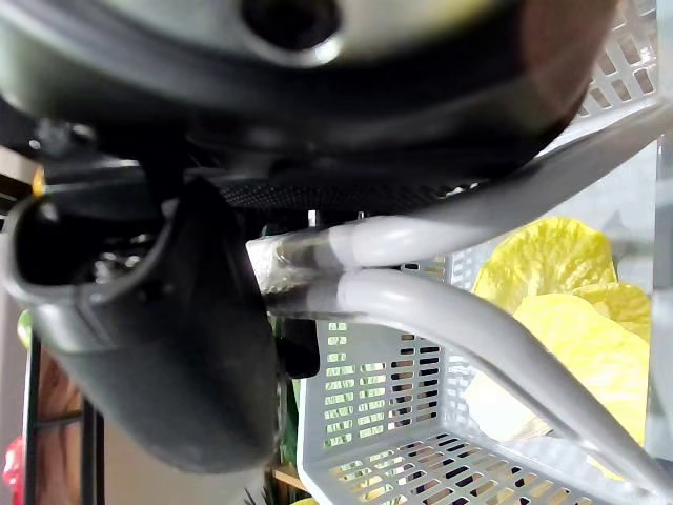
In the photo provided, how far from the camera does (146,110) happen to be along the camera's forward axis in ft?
0.151

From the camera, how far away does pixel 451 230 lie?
0.214 feet

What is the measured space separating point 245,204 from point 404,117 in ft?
0.134

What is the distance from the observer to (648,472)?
8.2 centimetres

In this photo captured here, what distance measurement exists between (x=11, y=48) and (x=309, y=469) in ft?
1.080

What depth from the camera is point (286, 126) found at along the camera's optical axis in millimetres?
50

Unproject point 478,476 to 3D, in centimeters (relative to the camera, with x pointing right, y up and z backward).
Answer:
(12.0, -19.1, -27.9)

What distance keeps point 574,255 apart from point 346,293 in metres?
0.230

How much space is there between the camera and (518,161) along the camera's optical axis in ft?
0.203

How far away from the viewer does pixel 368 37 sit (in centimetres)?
3.9

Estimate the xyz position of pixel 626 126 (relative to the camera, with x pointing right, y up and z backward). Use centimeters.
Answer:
(6.8, 3.1, -7.5)

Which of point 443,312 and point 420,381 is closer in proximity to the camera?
point 443,312

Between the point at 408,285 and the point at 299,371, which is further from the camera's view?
the point at 299,371

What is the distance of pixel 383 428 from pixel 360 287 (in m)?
0.312

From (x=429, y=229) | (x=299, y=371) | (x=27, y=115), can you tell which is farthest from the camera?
(x=299, y=371)

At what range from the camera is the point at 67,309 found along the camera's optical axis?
4.6 centimetres

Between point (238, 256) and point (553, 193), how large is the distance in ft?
0.215

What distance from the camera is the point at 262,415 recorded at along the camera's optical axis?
0.245ft

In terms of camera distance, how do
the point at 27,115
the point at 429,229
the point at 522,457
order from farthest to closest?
the point at 522,457
the point at 429,229
the point at 27,115

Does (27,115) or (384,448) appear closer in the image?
(27,115)

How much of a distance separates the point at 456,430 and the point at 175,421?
0.369 m

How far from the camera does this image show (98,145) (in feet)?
0.159

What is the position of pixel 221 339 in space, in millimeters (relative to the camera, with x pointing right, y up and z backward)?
(-24, -16, -62)
